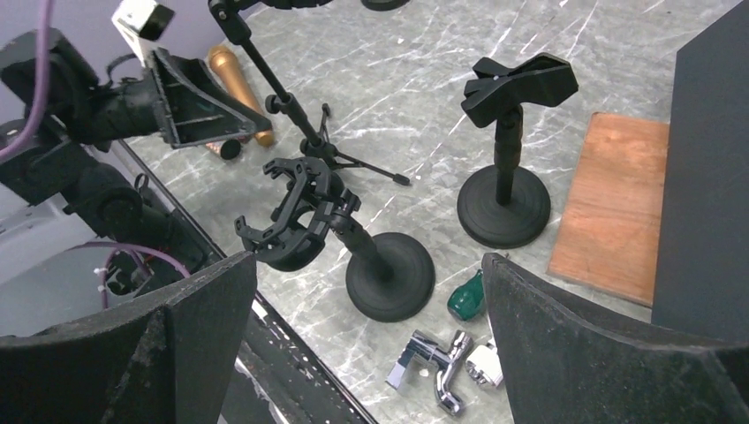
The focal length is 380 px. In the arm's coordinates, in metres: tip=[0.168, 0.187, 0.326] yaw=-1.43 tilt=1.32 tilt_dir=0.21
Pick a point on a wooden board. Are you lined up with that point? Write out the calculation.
Wooden board: at (604, 255)
Spot straight below the gripper: (449, 343)
Error right in the image ≈ 0.174 m
Error up in the image ≈ 0.084 m
Image right, in the arm's axes = (cos(yaw), sin(yaw)) = (cos(-1.43), sin(-1.43)) = (0.140, -0.990)
Image up, in the arm's axes = (-sin(yaw), cos(yaw)) = (0.990, 0.140)
Move = error right × image right + error up × image up = 0.174 × (0.140, -0.990) + 0.084 × (0.990, 0.140) = (0.108, -0.161) m
New position = tip + move = (0.168, 0.187) + (0.108, -0.161) = (0.276, 0.026) m
Length of the move = √(0.108² + (-0.161)²) = 0.194 m
Lined up (within 0.02 m)? 0.194 ≥ 0.02, so no
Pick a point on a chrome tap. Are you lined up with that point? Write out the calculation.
Chrome tap: at (422, 349)
Spot straight below the gripper: (449, 343)
Error right in the image ≈ -0.026 m
Error up in the image ≈ -0.008 m
Image right, in the arm's axes = (cos(yaw), sin(yaw)) = (cos(-1.43), sin(-1.43)) = (0.140, -0.990)
Image up, in the arm's axes = (-sin(yaw), cos(yaw)) = (0.990, 0.140)
Move = error right × image right + error up × image up = -0.026 × (0.140, -0.990) + (-0.008) × (0.990, 0.140) = (-0.012, 0.025) m
New position = tip + move = (0.168, 0.187) + (-0.012, 0.025) = (0.156, 0.212) m
Length of the move = √((-0.012)² + 0.025²) = 0.028 m
Lined up (within 0.02 m)? 0.028 ≥ 0.02, so no
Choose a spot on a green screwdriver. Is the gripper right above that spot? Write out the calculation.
Green screwdriver: at (466, 298)
Spot straight below the gripper: (449, 343)
Error right in the image ≈ 0.024 m
Error up in the image ≈ 0.043 m
Image right, in the arm's axes = (cos(yaw), sin(yaw)) = (cos(-1.43), sin(-1.43)) = (0.140, -0.990)
Image up, in the arm's axes = (-sin(yaw), cos(yaw)) = (0.990, 0.140)
Move = error right × image right + error up × image up = 0.024 × (0.140, -0.990) + 0.043 × (0.990, 0.140) = (0.046, -0.018) m
New position = tip + move = (0.168, 0.187) + (0.046, -0.018) = (0.214, 0.169) m
Length of the move = √(0.046² + (-0.018)²) = 0.049 m
Lined up (within 0.02 m)? 0.049 ≥ 0.02, so no
